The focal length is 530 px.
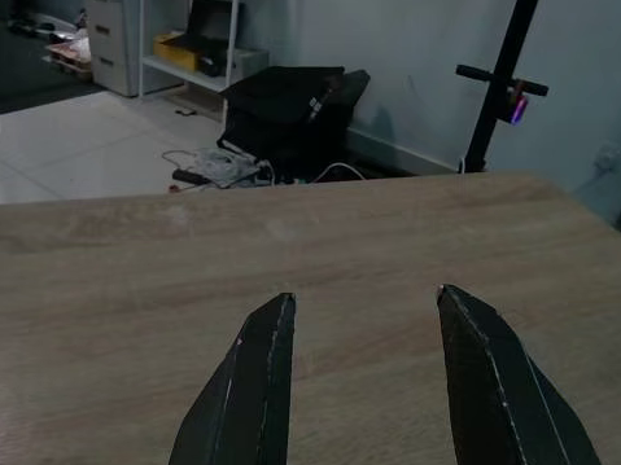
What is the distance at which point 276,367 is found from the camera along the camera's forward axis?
0.277 ft

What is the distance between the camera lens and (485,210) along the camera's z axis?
0.496 meters

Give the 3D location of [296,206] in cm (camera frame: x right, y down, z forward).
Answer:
(-1.2, -2.2, 44.8)

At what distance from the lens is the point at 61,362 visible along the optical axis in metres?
0.286

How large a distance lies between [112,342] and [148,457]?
7.8 cm

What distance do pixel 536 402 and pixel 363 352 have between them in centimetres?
25.3

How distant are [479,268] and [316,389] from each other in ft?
0.613

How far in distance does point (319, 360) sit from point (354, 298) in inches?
2.56

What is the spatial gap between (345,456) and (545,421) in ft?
0.690

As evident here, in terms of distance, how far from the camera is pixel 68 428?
0.254 metres

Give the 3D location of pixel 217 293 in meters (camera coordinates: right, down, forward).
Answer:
(-0.061, 0.040, 0.346)

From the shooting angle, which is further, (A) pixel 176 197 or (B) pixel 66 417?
(A) pixel 176 197

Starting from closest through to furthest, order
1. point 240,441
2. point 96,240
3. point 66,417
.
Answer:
point 240,441 → point 66,417 → point 96,240

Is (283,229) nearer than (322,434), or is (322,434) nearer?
(322,434)

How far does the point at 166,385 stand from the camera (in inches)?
11.16

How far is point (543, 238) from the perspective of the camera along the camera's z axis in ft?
1.546

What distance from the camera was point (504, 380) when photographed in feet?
0.248

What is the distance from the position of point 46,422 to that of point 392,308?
0.703 ft

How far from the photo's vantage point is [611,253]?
0.472 metres

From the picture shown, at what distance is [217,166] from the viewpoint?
5.572 feet

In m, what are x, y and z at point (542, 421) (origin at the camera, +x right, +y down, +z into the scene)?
(0.031, 0.026, 0.070)

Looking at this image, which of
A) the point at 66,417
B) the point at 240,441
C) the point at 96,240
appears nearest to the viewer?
the point at 240,441

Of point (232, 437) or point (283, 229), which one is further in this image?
point (283, 229)
